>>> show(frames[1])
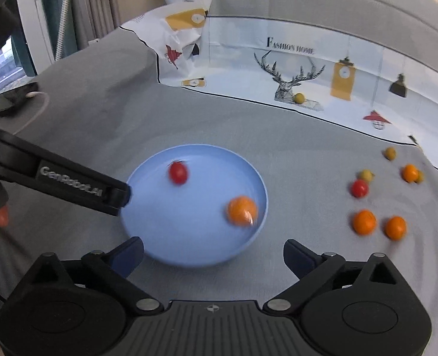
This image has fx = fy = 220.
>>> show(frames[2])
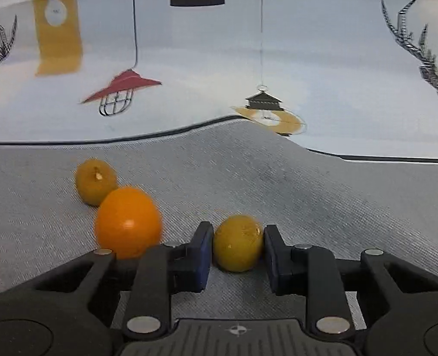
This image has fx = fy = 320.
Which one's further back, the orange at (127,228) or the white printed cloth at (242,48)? Of the orange at (127,228) and the white printed cloth at (242,48), the more distant from the viewpoint is the white printed cloth.
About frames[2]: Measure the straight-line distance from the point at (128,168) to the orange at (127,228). The distance of the point at (128,168) from the orange at (127,228) is about 3.0 in.
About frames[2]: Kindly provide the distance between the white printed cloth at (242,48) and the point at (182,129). A string stretched from the white printed cloth at (242,48) to the point at (182,129) would measure 5.4 in.
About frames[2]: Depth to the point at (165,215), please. The range from the camera to the point at (165,215) is 6.8 in.
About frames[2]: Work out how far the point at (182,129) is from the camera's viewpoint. The depth of the point at (182,129) is 9.0 in.
